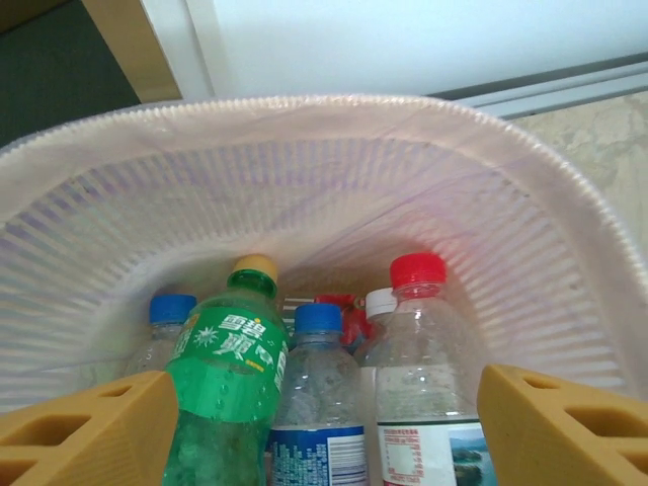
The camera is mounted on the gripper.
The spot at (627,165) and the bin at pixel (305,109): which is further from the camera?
I'd go with the spot at (627,165).

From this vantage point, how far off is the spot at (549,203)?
Around 13.5 cm.

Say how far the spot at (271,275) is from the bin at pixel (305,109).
They're about 12.8 cm apart.

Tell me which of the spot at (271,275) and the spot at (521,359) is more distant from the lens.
The more distant is the spot at (271,275).

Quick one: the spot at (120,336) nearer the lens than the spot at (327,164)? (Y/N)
N

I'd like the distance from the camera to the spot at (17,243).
Maybe 14.8 cm.

